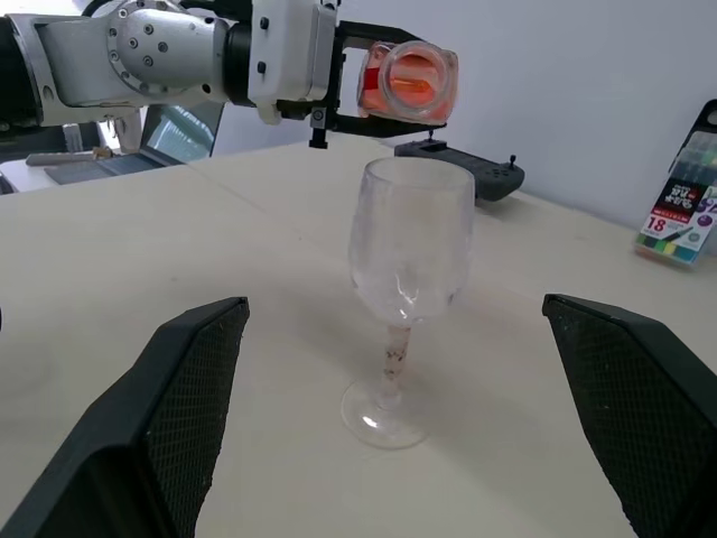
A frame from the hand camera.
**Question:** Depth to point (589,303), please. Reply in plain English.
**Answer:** 3.6 inches from the camera.

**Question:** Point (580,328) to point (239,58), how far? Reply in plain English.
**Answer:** Around 9.3 inches.

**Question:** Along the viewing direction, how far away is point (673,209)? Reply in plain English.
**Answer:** Roughly 20.2 inches from the viewpoint.

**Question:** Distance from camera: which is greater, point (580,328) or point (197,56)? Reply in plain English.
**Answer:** Point (197,56) is further.

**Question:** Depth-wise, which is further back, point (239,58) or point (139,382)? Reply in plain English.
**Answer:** Point (239,58) is the more distant one.

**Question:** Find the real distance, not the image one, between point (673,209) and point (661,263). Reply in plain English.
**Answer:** Straight line: 2.6 inches.

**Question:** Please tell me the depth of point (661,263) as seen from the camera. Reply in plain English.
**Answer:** About 20.8 inches.

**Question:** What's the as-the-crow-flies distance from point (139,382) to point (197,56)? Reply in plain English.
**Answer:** I get 9.2 inches.

